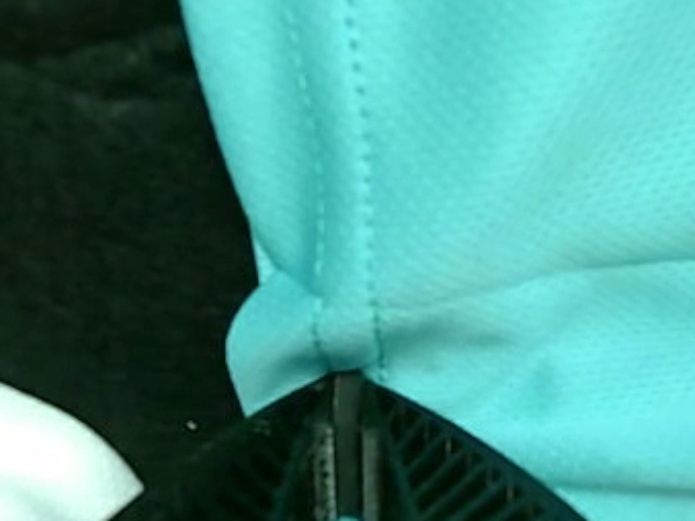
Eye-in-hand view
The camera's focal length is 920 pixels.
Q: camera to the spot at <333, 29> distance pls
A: Looking through the camera, the spot at <333, 29> is about 10.4 cm away.
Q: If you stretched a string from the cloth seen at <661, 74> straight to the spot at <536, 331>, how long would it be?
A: The real-world distance between the cloth seen at <661, 74> and the spot at <536, 331> is approximately 3.6 cm.
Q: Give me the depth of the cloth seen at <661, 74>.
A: The cloth seen at <661, 74> appears at a camera distance of 10.7 cm.
